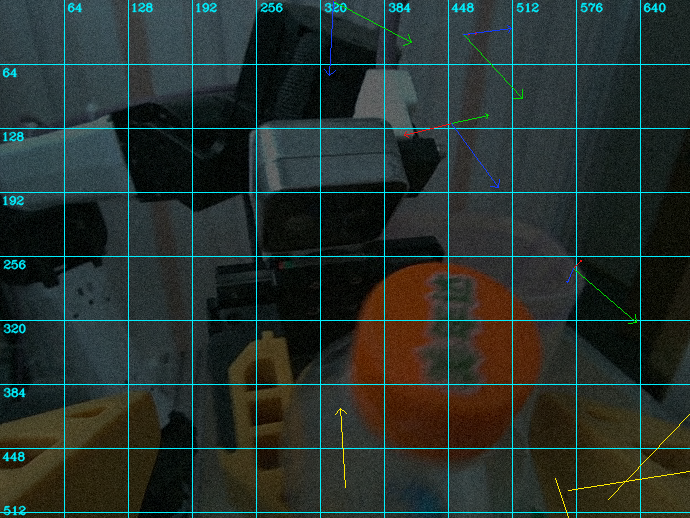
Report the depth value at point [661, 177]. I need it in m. About 2.316 metres.
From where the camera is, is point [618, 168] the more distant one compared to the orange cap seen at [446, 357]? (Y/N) Y.
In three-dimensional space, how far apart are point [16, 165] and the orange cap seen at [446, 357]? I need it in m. About 0.396 metres.
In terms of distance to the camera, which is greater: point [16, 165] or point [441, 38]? Point [441, 38].
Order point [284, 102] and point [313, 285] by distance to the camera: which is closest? Point [313, 285].
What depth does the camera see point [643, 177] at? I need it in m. About 2.425 metres.
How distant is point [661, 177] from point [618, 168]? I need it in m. About 0.291 metres.
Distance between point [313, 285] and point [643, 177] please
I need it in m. About 2.840 metres.
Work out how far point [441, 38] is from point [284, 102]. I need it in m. About 0.584 metres.
